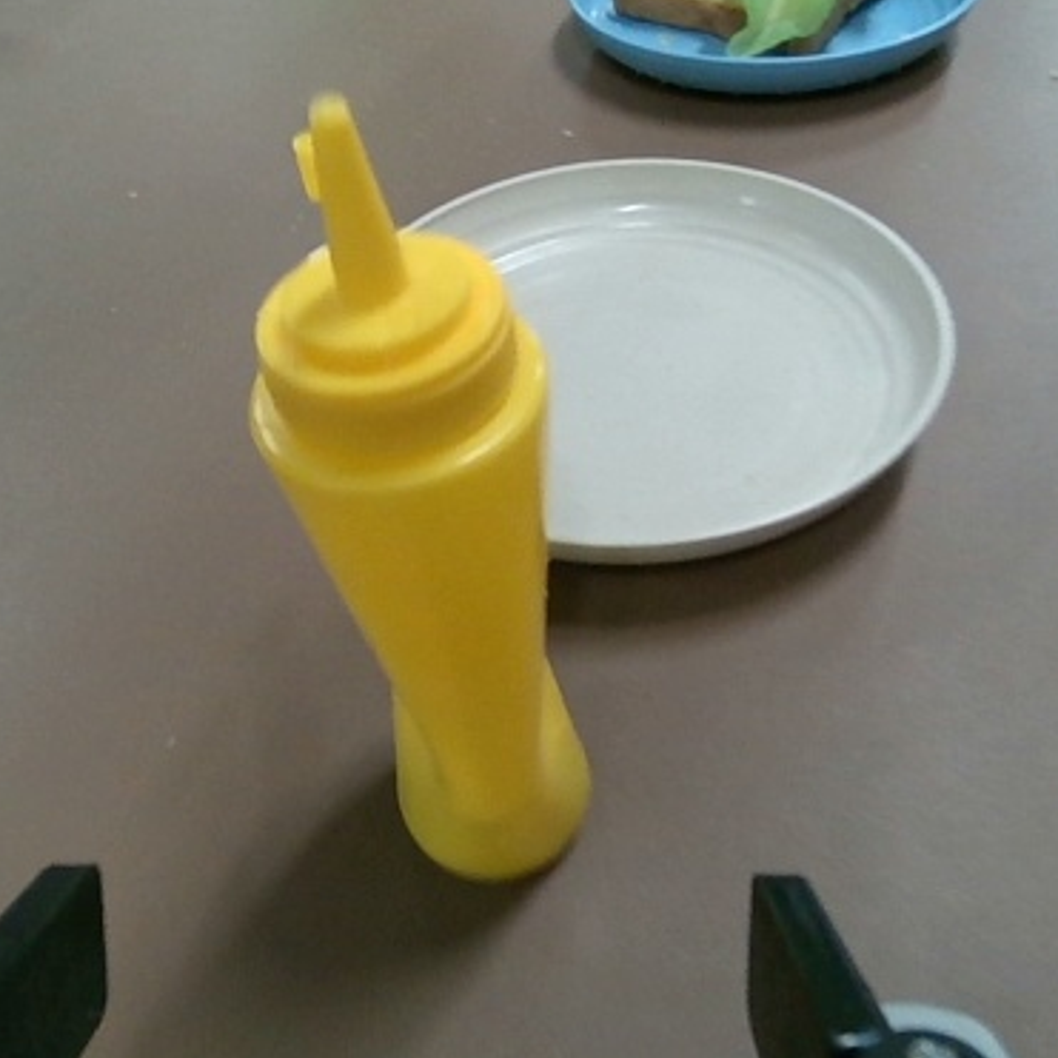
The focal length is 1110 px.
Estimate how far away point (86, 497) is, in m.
0.36
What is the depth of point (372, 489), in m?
0.15
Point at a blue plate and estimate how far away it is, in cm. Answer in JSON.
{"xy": [922, 27], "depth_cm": 52.0}
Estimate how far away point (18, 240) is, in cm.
47.5
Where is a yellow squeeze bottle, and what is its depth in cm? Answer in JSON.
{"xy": [397, 406], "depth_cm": 14.4}
